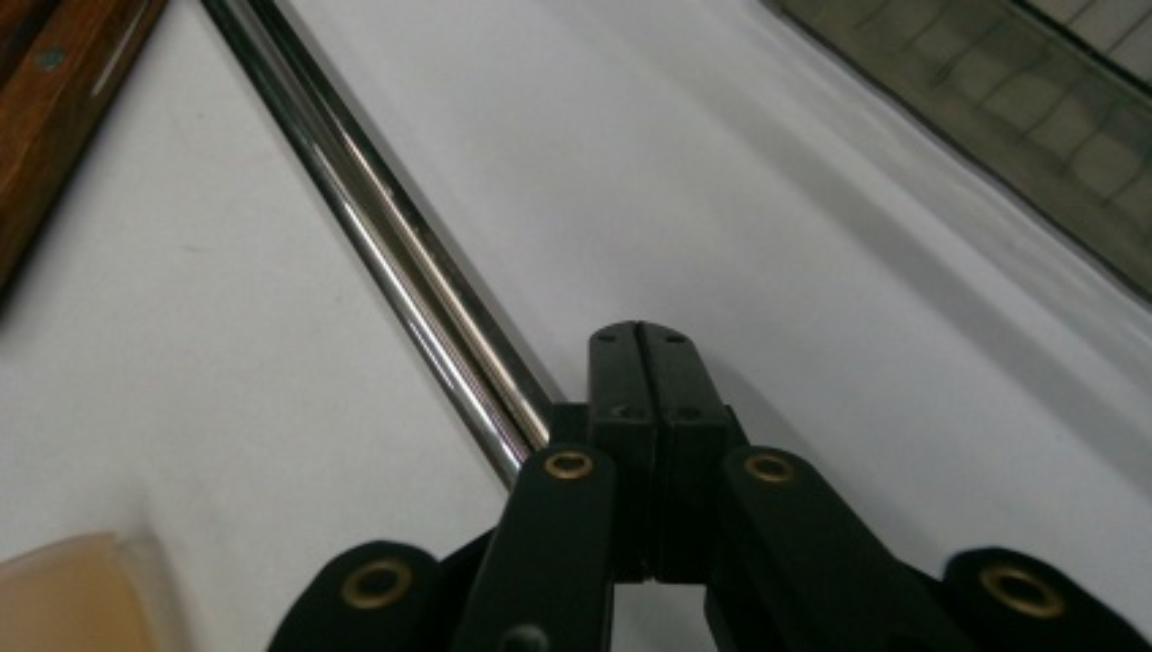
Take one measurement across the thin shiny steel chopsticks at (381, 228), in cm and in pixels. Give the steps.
Physical size ≈ 1.4 cm
Endpoints: (357, 244), (415, 207)
Size in the image = sqrt((415 - 357)^2 + (244 - 207)^2) = 69 px
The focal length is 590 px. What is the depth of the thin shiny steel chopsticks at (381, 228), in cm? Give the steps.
Depth = focal length * physical size / size in the image = 590 * 1.4 / 69 = 12.0 cm
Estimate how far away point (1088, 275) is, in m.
0.116
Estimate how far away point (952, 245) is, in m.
0.118
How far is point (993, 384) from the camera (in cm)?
11.1
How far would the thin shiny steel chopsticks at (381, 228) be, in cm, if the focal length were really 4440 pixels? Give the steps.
Depth = focal length * physical size / size in the image = 4440 * 1.4 / 69 = 90.1 cm
